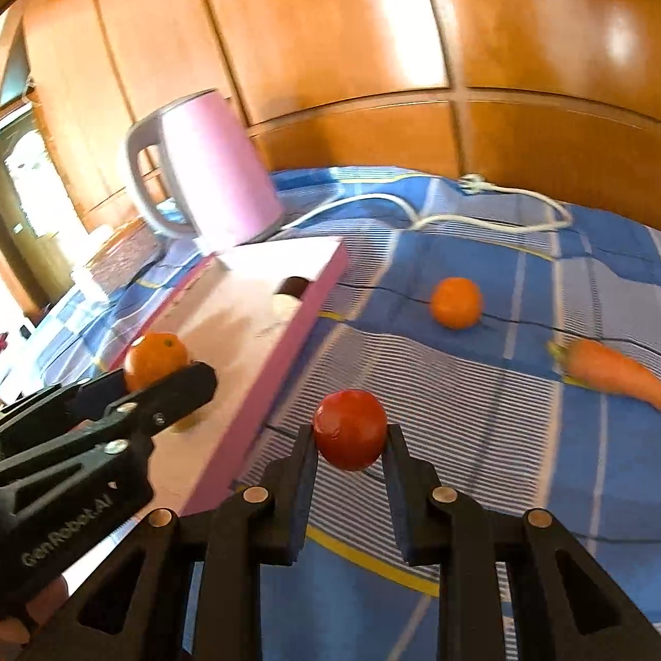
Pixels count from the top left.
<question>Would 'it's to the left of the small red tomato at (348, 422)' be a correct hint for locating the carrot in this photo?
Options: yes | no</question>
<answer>no</answer>
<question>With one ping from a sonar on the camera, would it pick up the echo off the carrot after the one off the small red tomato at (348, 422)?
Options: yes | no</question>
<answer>yes</answer>
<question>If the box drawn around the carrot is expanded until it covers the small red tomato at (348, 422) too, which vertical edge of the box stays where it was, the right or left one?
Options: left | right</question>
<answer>right</answer>
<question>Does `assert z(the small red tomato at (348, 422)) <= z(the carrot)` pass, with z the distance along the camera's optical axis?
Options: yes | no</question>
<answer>yes</answer>
